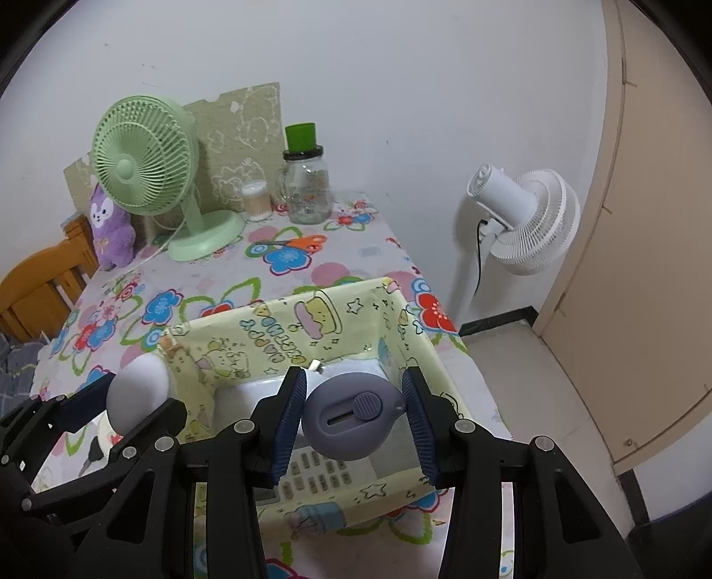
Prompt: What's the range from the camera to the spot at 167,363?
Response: The range from the camera to the spot at 167,363 is 170 mm.

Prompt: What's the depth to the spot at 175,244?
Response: From the look of it, the spot at 175,244 is 448 mm from the camera.

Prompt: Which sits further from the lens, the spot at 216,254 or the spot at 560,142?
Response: Between the spot at 560,142 and the spot at 216,254, the more distant from the lens is the spot at 560,142.

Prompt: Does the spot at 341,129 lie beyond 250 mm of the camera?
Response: yep

